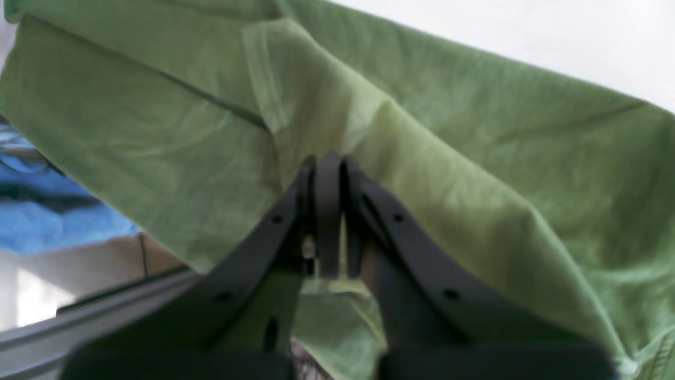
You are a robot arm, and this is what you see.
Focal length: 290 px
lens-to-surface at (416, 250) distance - 6.9 centimetres
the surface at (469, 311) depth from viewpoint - 5.3 centimetres
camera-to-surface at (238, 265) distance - 6.6 centimetres
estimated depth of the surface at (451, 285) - 5.9 centimetres
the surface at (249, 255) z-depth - 7.0 centimetres
